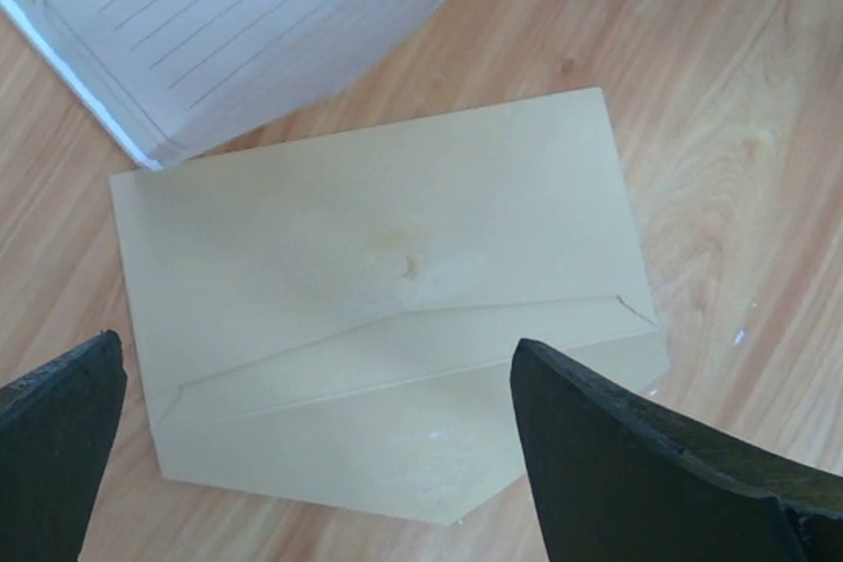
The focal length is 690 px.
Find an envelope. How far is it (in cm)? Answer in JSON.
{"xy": [350, 260], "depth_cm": 29.2}
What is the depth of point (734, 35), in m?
0.311
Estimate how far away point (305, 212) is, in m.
0.292
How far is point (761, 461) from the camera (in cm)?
8.5
